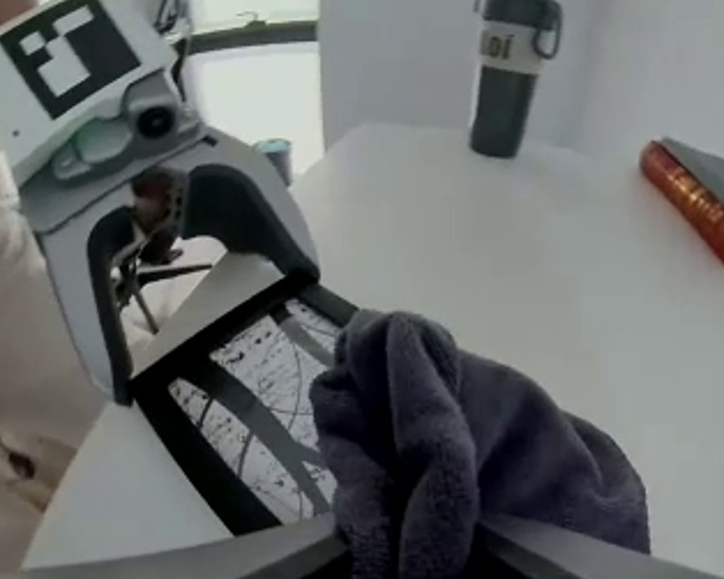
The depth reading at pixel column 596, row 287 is 22.0 cm.
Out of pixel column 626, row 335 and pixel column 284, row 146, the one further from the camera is pixel column 284, row 146.
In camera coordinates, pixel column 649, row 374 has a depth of 15.6 cm.
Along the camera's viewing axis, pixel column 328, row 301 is 20.2 cm out.
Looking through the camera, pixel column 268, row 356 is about 17.6 cm away.
